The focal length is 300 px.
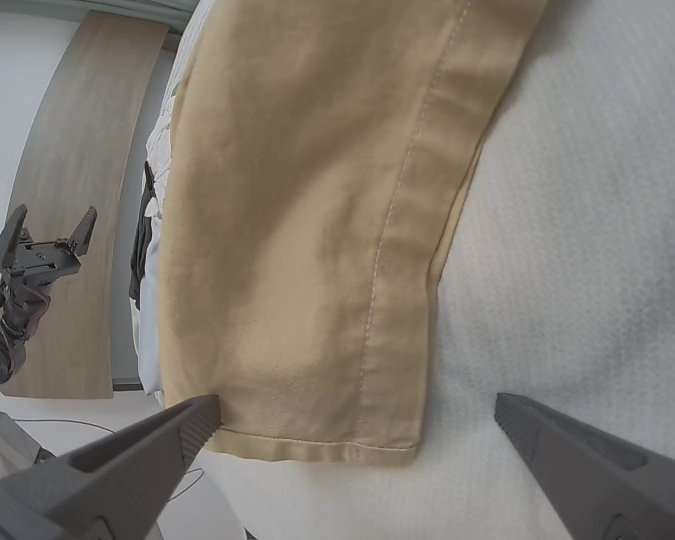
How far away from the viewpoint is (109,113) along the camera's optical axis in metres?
0.842

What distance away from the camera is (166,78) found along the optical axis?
1.002 metres

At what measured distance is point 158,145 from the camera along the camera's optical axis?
1.371ft

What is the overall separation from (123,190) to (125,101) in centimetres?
35.7

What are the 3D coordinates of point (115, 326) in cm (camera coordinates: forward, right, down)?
(83.3, -72.0, 19.0)

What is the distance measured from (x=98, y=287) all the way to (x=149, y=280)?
52.3 cm

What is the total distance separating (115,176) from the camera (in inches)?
33.73

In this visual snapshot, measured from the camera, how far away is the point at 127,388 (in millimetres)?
818

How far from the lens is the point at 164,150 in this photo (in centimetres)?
40.6

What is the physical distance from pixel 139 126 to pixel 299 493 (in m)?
1.253

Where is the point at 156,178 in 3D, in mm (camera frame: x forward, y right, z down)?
(433, -301, -145)

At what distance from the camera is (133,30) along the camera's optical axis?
2.884 ft

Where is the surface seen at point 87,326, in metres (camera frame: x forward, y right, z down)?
(0.764, -0.780, 0.182)

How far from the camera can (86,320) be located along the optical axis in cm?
76.4

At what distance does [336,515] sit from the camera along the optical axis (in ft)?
0.408
